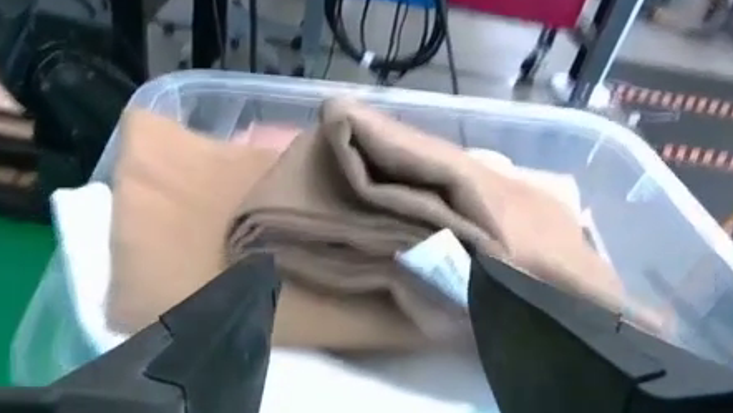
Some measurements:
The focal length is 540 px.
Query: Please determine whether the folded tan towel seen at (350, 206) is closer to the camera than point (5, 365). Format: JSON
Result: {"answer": true}
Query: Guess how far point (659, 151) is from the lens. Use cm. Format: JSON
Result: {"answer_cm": 259.6}
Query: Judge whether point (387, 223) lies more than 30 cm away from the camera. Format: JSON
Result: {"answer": false}
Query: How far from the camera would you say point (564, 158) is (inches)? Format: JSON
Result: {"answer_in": 12.2}
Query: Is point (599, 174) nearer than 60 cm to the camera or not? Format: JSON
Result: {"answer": true}
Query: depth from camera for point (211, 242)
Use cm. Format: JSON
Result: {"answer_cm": 17.2}
